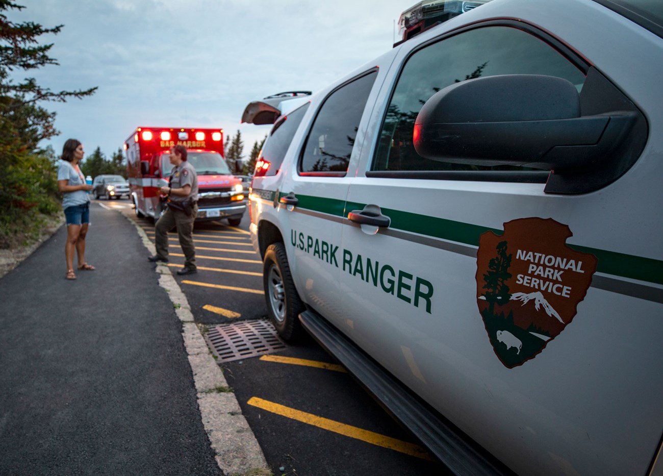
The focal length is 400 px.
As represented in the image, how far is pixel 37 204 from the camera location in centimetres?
949

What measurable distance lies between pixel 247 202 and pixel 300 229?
9349 millimetres

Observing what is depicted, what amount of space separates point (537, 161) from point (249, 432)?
85.4 inches

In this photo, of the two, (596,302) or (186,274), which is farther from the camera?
(186,274)

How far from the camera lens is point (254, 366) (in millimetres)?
3256

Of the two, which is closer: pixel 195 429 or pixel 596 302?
pixel 596 302

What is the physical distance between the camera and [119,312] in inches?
172

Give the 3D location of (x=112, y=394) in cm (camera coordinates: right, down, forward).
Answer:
(-152, 108, 280)

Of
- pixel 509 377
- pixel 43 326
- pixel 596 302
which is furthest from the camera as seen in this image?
pixel 43 326

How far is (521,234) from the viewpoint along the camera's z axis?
1.22 metres

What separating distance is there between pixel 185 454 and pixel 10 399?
4.80 feet

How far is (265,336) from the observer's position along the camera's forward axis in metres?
3.83

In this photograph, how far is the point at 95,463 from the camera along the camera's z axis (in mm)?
2154

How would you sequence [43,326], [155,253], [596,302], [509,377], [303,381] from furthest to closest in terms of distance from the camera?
[155,253], [43,326], [303,381], [509,377], [596,302]

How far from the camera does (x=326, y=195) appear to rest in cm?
246

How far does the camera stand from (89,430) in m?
2.42

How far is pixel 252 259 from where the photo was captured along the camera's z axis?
7.19m

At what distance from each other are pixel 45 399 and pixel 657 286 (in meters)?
3.37

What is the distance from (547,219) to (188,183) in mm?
5403

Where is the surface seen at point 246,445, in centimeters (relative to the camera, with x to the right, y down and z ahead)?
(-48, 117, 229)

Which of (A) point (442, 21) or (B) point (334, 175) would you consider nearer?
(A) point (442, 21)

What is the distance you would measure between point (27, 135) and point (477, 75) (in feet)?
56.5

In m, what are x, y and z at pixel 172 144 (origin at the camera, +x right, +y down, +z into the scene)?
(-4.57, -2.68, 11.62)
